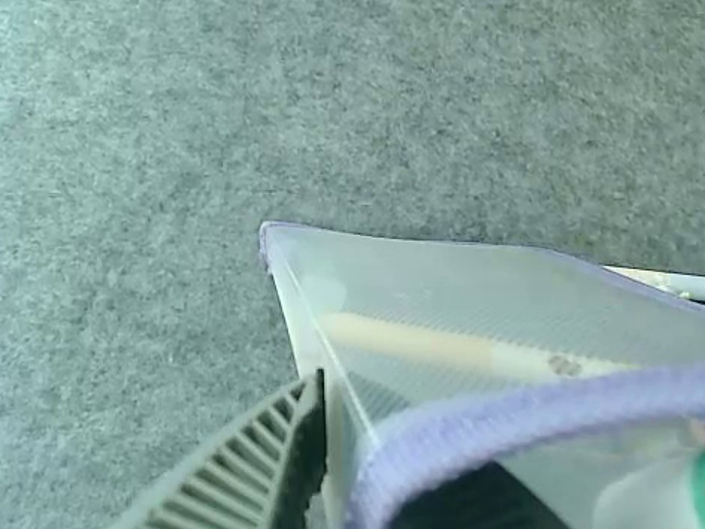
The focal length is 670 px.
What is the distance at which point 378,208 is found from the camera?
0.305 m

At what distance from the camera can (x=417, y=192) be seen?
31.1 centimetres

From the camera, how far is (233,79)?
309 millimetres

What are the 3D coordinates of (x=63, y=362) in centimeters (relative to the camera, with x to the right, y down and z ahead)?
(-10.9, 3.7, 26.1)

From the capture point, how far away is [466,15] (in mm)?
345

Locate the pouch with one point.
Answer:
(504, 319)

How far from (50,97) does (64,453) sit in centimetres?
14.5

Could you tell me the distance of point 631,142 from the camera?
0.343 meters

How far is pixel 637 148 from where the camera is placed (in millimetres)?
343

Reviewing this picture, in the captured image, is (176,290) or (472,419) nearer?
(472,419)

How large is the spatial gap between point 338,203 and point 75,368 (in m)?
0.126

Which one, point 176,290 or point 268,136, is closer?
point 176,290

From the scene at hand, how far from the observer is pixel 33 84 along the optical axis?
0.290 metres

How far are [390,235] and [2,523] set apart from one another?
0.185 m

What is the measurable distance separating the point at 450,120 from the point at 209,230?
12.7 cm

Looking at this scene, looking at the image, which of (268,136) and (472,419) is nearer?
(472,419)

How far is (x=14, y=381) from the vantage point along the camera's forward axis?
0.256 meters

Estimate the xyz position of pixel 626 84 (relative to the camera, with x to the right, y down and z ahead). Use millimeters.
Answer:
(145, -95, 354)
